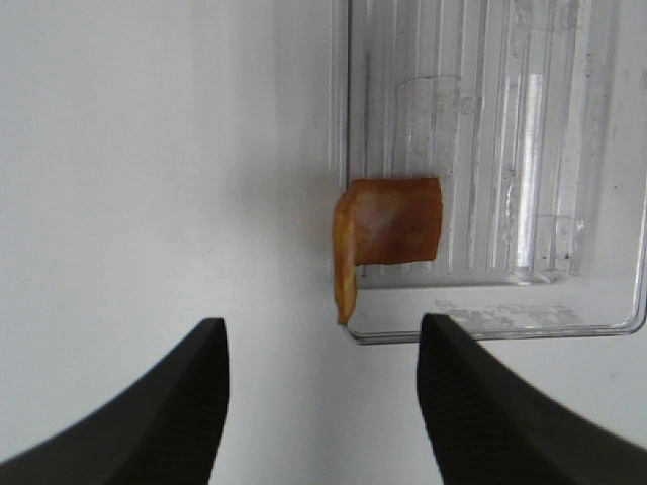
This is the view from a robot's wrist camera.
(1) Estimate the real-world distance between point [458, 105] and point [189, 471]. Report lengths in meters. Roughly is fine.
Solution: 0.21 m
(2) Checking: how far is point [458, 105] from my camera right now, in meters? Roughly is fine.
Solution: 0.24 m
(3) how far away is point [386, 385] from the camera in this shot
Report lengths in meters. Roughly is fine.
Solution: 0.27 m
(4) Depth of point [463, 268] from the viewer, in meters? Roughly is fine.
Solution: 0.26 m
(5) How much larger is the depth of point [590, 322] than that of point [233, 103], in meters? Roughly is fine.
Solution: 0.04 m
(6) From this vantage point, how far off is point [64, 221], in meters? Roughly is fine.
Solution: 0.24 m
(7) What's the camera depth reading for point [189, 471], in meters? Roughly is fine.
Solution: 0.09 m
